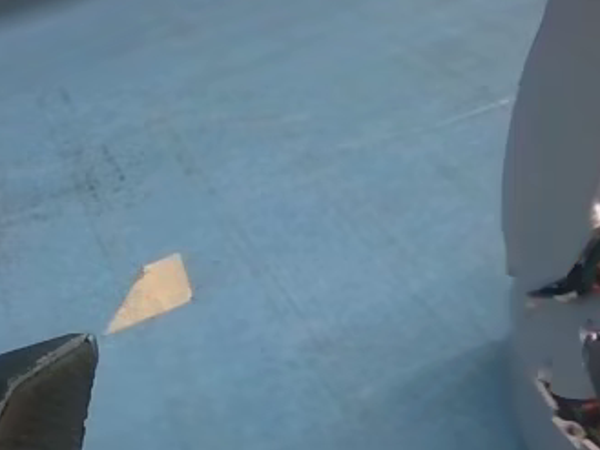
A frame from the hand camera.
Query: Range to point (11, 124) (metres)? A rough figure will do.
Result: 0.32 metres
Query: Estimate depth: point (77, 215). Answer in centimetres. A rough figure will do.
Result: 26 centimetres
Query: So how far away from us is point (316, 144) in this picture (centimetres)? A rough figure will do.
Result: 28 centimetres
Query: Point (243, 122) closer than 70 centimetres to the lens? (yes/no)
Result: yes
